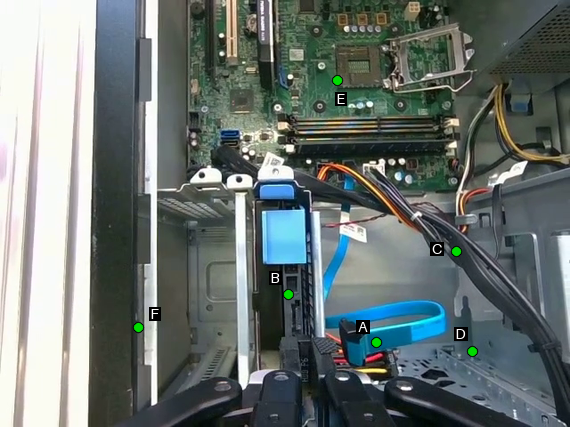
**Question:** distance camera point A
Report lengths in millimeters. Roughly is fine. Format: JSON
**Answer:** {"answer_mm": 175}

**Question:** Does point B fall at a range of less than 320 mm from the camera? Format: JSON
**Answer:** {"answer": true}

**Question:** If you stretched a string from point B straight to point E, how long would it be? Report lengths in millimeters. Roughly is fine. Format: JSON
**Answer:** {"answer_mm": 234}

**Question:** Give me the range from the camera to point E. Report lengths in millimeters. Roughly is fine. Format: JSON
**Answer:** {"answer_mm": 330}

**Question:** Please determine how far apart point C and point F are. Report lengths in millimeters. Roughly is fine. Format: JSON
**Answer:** {"answer_mm": 204}

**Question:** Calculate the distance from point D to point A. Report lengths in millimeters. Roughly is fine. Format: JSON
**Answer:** {"answer_mm": 193}

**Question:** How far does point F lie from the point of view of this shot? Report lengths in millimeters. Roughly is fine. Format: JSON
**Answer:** {"answer_mm": 154}

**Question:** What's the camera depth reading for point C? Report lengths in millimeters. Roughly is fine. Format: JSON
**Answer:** {"answer_mm": 241}

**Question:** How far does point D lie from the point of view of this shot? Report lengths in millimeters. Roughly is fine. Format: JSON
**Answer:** {"answer_mm": 313}

